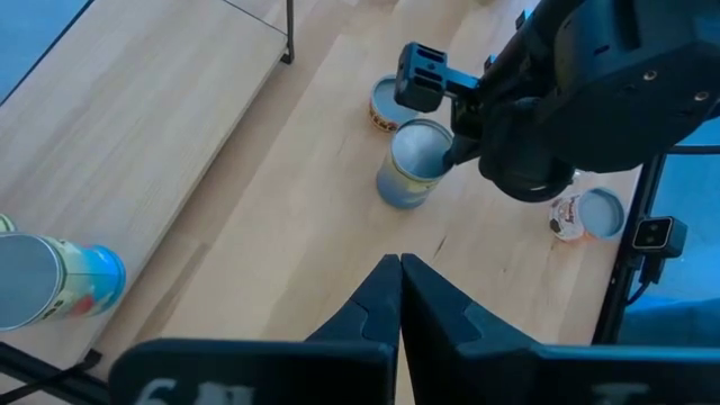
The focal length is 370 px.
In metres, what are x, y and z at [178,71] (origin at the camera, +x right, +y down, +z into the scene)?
(-0.201, -0.146, 0.393)

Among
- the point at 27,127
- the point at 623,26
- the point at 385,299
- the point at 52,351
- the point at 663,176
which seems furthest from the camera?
the point at 663,176

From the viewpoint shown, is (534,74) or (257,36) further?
(257,36)

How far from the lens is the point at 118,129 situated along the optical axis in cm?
37.1

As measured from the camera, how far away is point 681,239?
1.463 feet

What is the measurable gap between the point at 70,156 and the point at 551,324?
575 millimetres

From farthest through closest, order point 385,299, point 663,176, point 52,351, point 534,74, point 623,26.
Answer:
point 663,176 → point 52,351 → point 534,74 → point 623,26 → point 385,299

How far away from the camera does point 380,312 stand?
0.225ft

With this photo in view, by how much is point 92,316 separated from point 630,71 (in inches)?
17.14

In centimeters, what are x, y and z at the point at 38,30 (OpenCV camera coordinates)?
(-36.5, -19.7, 40.7)

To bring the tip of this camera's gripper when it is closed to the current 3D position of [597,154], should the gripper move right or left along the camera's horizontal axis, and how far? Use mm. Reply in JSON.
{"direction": "right", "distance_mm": 111}

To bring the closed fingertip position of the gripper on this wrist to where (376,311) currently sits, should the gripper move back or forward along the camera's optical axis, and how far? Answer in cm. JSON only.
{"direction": "back", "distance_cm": 4.1}

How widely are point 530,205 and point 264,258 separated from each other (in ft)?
1.136

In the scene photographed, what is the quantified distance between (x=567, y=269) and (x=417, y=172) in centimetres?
26.9

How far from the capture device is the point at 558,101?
0.171 meters

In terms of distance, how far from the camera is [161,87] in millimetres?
387

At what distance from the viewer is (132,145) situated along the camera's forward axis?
1.217 feet

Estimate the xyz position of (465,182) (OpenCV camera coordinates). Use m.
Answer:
(0.133, -0.030, 0.473)

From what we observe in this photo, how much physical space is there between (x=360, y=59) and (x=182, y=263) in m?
0.334

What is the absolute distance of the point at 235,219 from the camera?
417 mm

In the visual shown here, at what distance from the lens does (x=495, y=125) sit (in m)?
0.247

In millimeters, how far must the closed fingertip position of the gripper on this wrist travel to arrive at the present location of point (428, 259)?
347

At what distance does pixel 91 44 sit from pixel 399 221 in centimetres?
39.0

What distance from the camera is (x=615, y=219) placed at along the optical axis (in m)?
0.438

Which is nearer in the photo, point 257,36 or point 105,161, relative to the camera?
point 105,161

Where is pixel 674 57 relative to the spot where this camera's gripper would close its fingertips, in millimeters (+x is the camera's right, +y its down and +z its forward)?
(110, -76, 30)

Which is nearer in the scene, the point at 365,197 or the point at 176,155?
the point at 176,155
